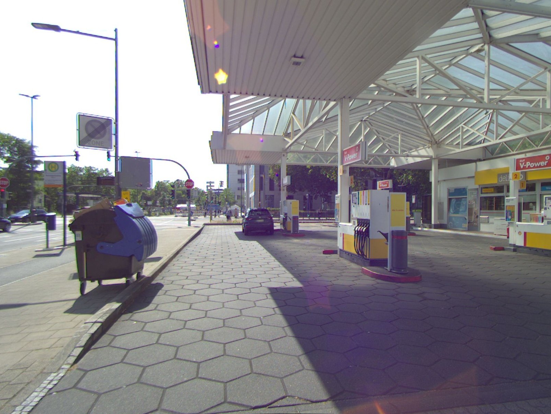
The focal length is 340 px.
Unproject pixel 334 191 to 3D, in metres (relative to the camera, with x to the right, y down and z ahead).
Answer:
(1.97, -0.50, 11.13)

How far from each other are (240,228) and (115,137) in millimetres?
11101

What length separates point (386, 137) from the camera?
26.3m

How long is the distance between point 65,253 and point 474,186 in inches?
853

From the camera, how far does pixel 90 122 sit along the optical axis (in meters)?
11.6

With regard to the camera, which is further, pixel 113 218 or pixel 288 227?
pixel 288 227

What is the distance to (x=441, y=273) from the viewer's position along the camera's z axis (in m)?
7.49

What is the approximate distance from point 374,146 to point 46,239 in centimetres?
2278

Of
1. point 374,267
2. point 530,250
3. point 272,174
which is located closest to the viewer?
point 374,267

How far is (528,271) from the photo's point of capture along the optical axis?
7.71m

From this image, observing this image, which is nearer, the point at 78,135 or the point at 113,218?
the point at 113,218

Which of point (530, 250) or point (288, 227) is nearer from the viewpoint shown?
point (530, 250)

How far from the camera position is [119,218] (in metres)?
6.06

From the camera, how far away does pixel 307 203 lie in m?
74.9

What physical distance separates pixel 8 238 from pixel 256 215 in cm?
1238

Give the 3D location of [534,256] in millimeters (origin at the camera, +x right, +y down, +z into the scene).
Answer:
(7794, 1440, 9779)

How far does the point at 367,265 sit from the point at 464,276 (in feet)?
6.82

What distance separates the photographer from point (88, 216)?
6.03 m

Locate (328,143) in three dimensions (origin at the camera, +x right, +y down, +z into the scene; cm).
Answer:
(420, -487, 2684)

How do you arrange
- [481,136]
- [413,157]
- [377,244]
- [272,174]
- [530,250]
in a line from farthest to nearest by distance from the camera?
[272,174]
[413,157]
[481,136]
[530,250]
[377,244]

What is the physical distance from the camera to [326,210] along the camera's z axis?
6149 cm

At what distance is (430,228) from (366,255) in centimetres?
1539

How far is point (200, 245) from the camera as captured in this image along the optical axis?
11.9 m
